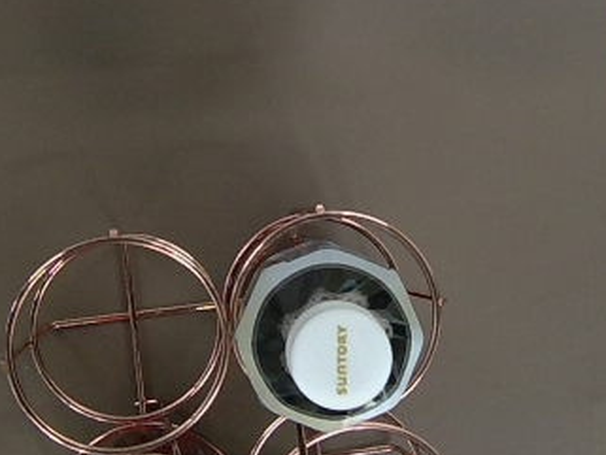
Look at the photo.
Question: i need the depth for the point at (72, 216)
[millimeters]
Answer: Maybe 452 millimeters.

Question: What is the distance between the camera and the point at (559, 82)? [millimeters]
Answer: Looks like 490 millimeters.

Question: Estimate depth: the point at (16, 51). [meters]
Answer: 0.449 meters, roughly.

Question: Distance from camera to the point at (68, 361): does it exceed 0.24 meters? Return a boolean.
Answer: True

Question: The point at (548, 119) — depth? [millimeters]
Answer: Maybe 489 millimeters.

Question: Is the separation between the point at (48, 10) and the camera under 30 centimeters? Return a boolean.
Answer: False

